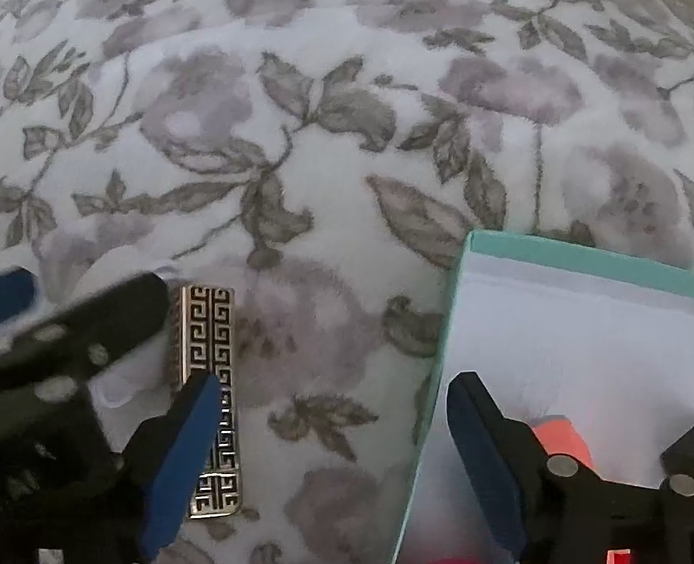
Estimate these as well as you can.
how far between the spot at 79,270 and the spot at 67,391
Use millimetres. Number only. 133
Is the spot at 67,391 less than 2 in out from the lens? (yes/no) No
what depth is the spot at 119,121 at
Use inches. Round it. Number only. 8
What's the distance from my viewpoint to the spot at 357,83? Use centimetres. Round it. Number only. 19
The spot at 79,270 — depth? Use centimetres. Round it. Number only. 17
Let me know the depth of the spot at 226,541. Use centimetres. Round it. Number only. 14
